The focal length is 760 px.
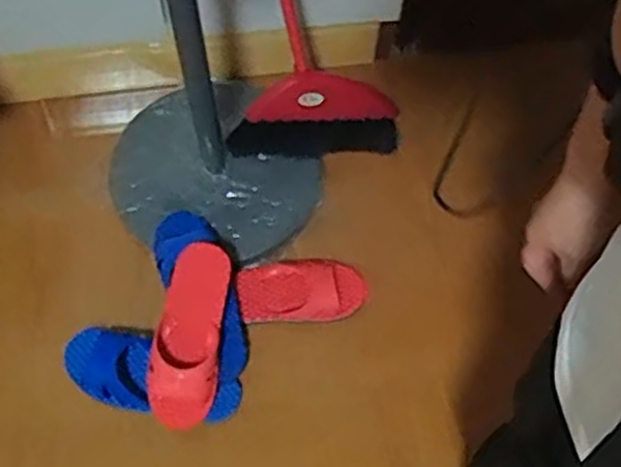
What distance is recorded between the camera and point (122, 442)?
113.3 cm

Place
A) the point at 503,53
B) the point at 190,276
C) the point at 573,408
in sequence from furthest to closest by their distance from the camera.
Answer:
the point at 503,53, the point at 190,276, the point at 573,408

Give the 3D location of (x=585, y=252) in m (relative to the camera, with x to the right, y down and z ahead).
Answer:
(0.192, 0.013, 0.533)

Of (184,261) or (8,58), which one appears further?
(8,58)

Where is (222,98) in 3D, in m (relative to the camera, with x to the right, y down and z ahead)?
(-0.156, -0.237, 1.338)

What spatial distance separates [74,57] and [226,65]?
0.275 meters

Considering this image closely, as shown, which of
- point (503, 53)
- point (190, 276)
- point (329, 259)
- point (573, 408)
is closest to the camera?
point (573, 408)

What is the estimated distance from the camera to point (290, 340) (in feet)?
3.882

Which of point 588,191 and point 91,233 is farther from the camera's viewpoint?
point 91,233

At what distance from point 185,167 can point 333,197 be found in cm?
24.7

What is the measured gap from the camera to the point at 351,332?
1208 millimetres

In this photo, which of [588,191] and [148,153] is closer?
[588,191]

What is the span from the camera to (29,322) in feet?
4.029

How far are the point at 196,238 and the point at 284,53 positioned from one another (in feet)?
1.297

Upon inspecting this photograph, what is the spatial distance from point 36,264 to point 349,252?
525mm

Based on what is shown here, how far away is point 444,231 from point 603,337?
84.9 cm

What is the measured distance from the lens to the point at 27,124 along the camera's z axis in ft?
4.396

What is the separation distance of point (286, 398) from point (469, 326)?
0.319 meters

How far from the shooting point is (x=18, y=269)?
1.281 metres

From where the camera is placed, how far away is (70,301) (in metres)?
1.258

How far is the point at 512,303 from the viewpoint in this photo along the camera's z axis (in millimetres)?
1254

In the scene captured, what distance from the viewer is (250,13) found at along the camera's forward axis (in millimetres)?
1237

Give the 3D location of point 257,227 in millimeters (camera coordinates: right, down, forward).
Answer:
(-84, -10, 1206)
